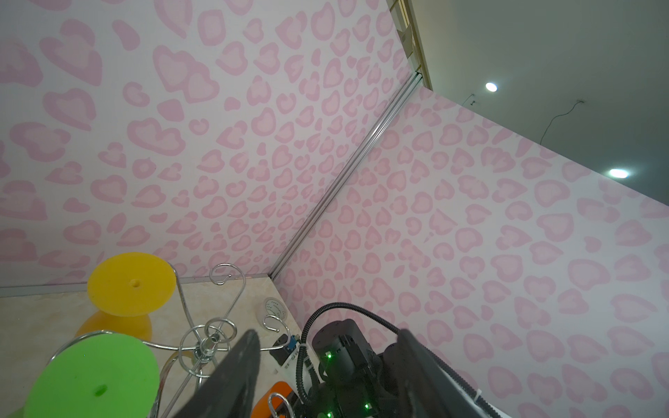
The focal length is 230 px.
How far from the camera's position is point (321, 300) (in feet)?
3.048

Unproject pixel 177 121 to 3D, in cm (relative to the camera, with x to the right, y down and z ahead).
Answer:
(-30.8, -17.2, 48.8)

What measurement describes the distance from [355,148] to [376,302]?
1.769ft

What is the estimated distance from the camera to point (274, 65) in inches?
21.61

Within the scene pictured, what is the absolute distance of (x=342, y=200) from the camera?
949 mm

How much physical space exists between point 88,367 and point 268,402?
302 millimetres

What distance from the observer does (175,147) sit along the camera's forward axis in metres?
0.514

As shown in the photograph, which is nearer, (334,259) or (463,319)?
(463,319)

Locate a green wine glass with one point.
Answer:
(94,380)

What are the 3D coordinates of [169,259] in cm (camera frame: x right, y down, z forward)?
(-44.8, 13.5, 67.1)

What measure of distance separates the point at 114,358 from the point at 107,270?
0.321ft

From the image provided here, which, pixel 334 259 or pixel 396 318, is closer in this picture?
pixel 396 318

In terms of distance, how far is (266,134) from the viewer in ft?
2.090

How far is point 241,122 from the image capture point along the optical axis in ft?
1.888

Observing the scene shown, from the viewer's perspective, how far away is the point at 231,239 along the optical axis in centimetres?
77.9

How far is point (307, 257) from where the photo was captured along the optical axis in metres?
0.995

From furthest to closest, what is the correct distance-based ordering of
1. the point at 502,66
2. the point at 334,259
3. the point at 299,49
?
the point at 502,66 > the point at 334,259 > the point at 299,49

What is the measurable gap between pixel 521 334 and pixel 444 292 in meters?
0.195
